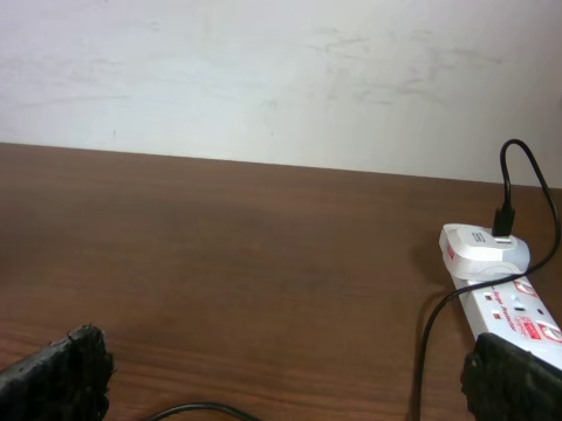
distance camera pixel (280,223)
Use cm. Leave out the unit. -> 47.1
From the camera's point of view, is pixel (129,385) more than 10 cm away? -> yes
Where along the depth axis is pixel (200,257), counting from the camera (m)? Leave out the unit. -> 0.406
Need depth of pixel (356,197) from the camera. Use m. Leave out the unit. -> 0.538
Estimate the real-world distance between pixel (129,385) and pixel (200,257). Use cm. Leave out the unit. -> 15.4
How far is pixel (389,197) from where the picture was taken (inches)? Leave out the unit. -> 21.3
